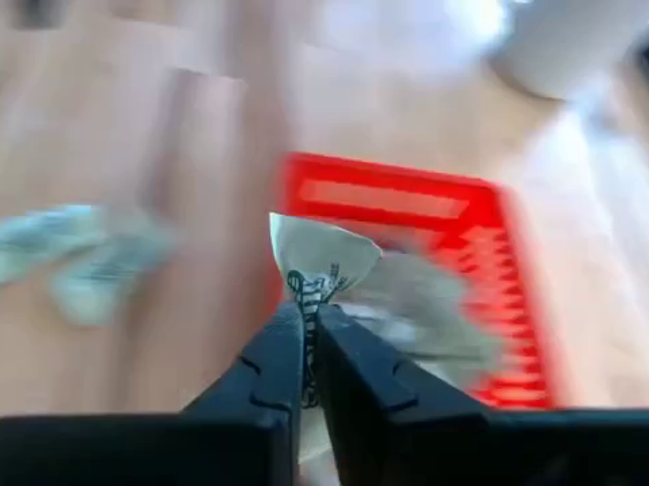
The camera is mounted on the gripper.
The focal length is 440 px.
Q: lateral offset of the red basket near 480,257 from the end effector's fingertips. Report lengths in mm. Answer in a sentence.
Seen from the wrist camera, the red basket near 480,257 is offset from the fingertips by 92 millimetres right.
Camera distance of the red basket near 480,257? Report lengths in mm. Answer in a sentence.
The red basket near 480,257 lies at roughly 214 millimetres from the camera.
